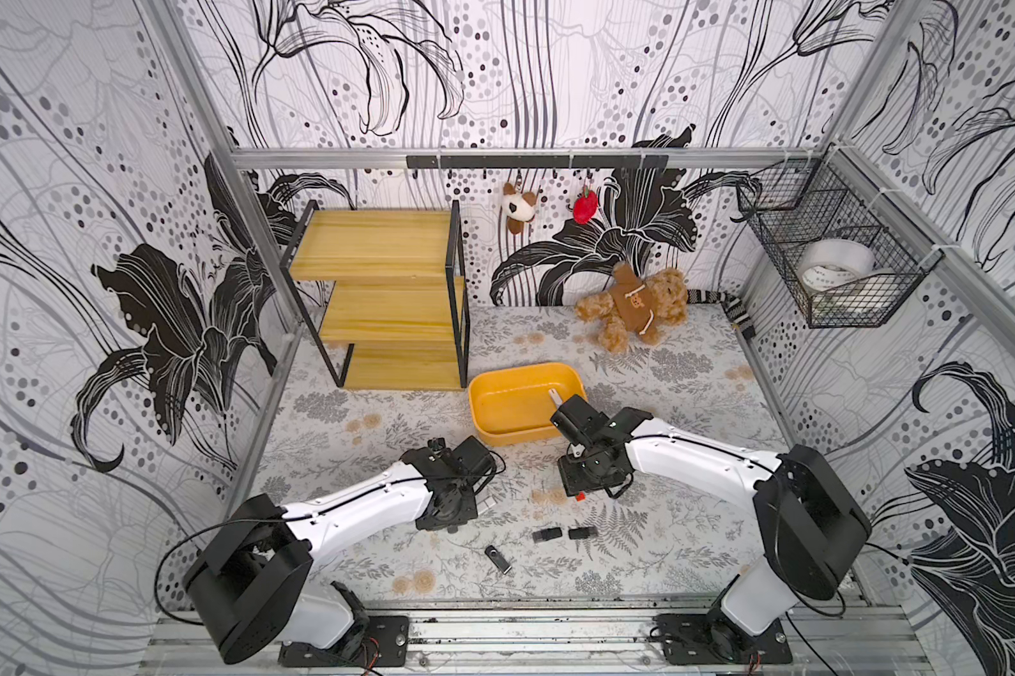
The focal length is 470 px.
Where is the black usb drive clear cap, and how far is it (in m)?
(541, 535), 0.860 m
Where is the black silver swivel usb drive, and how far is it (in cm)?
(501, 563), 82.5 cm
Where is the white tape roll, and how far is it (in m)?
(835, 262), 0.741 m
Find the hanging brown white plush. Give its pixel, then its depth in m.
(518, 208), 0.962 m
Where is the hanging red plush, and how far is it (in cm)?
(586, 206), 96.3 cm
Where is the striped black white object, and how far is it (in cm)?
(734, 307), 123.1 cm
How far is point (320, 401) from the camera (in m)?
1.058
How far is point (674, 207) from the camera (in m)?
1.058
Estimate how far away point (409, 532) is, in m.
0.873
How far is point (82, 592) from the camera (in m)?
0.643
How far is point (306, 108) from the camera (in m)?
0.874
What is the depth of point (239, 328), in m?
1.015
